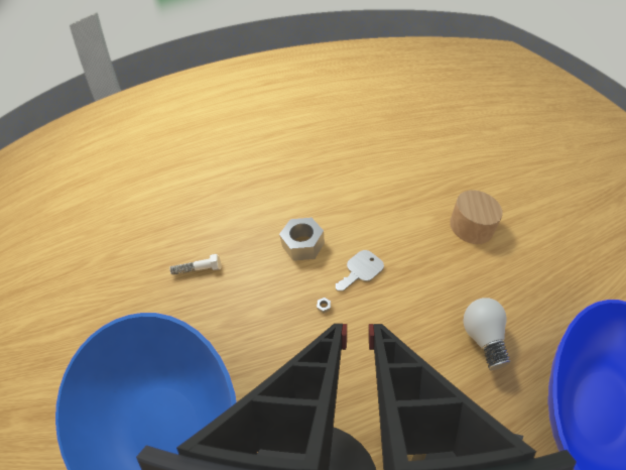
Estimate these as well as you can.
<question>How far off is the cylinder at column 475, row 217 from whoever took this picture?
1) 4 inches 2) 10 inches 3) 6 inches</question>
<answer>2) 10 inches</answer>
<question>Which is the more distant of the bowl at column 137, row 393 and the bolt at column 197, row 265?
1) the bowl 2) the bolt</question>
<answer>2) the bolt</answer>
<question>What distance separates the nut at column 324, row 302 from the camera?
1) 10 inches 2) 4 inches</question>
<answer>1) 10 inches</answer>
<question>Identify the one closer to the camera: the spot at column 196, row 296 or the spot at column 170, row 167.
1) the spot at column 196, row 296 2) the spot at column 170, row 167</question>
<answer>1) the spot at column 196, row 296</answer>
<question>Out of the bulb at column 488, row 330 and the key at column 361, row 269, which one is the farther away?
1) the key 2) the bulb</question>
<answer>1) the key</answer>
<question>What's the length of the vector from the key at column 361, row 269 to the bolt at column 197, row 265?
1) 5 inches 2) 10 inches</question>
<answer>1) 5 inches</answer>
